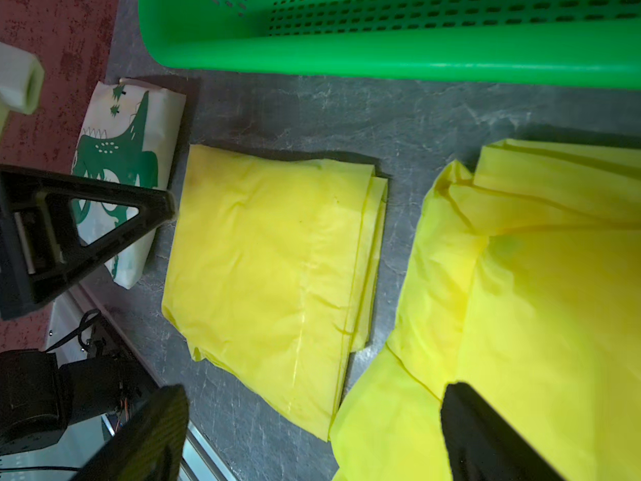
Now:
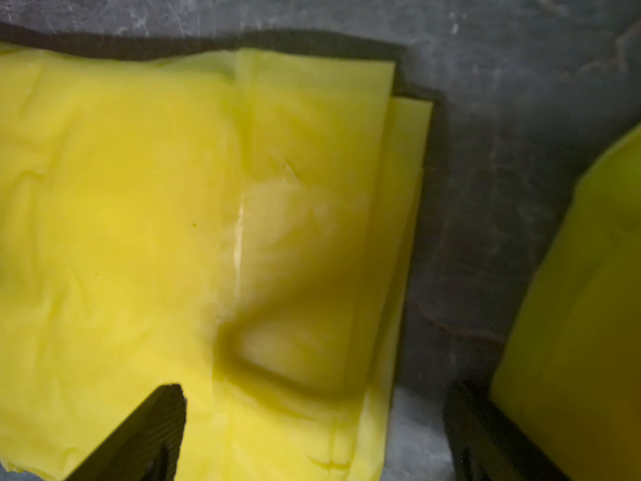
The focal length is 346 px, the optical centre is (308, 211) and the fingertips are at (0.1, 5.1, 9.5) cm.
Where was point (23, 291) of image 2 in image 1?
[223, 256]
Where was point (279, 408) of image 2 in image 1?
[326, 302]
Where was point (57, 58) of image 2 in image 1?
[257, 158]
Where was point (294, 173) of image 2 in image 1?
[337, 201]
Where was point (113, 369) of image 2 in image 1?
[255, 291]
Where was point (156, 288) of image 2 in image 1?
[281, 250]
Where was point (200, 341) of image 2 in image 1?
[297, 273]
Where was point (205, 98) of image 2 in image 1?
[309, 175]
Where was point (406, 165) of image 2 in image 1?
[375, 201]
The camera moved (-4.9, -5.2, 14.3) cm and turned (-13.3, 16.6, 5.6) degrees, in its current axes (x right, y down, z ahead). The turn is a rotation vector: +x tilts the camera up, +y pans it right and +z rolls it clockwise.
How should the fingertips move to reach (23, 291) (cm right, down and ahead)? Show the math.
Same point in image 1: (223, 256)
Lens distortion: small
Without the rotation = (223, 256) rotated by (13.3, -16.6, -5.6) degrees = (107, 190)
Disparity in y = 190 - 291 = -101 px
Pixels from centre = 190 - 211 = -21 px
Depth = (focal length × move down - pixels from centre × move ahead) / disparity = (346 × (-5.2) - (-21) × 14.3) / (-101) = (-1799.2 - (-300.3)) / (-101) = -1498.9 / (-101) = 14.8 cm
Right of the camera = (x - centre x) × depth / focal length = (23 - 308) × 14.8 / 346 = -12.2 cm
Down from the camera = (y - centre y) × depth / focal length = (291 - 211) × 14.8 / 346 = 3.4 cm
From the fingertips = (right, down, depth) - fingertips = (-12.2, 3.4, 14.8) - (0.1, 5.1, 9.5) = (-12.3, -1.7, 5.3) cm
Is that point where the fingertips would close? no
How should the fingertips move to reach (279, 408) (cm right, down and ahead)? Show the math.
Same point in image 1: (326, 302)
Lens distortion: small
Without the rotation = (326, 302) rotated by (13.3, -16.6, -5.6) degrees = (230, 223)
Disparity in y = 223 - 408 = -185 px
Pixels from centre = 223 - 211 = 12 px
Depth = (focal length × move down - pixels from centre × move ahead) / disparity = (346 × (-5.2) - 12 × 14.3) / (-185) = (-1799.2 - 171.6) / (-185) = -1970.8 / (-185) = 10.7 cm
Right of the camera ≈ -0.9 cm
Down from the camera ≈ 5.7 cm
From the fingertips = (right, down, depth) - fingertips = (-0.9, 5.7, 10.7) - (0.1, 5.1, 9.5) = (-1.0, 0.6, 1.2) cm
Is that point where the fingertips would close? maybe
